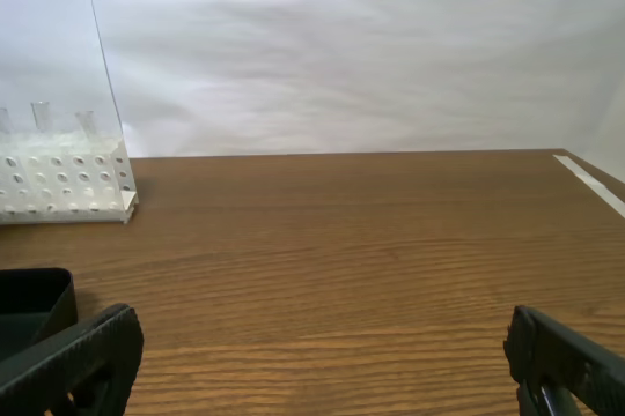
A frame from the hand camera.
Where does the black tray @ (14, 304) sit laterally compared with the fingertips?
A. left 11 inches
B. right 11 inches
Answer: A. left 11 inches
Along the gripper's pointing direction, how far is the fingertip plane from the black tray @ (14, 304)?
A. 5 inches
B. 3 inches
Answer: A. 5 inches
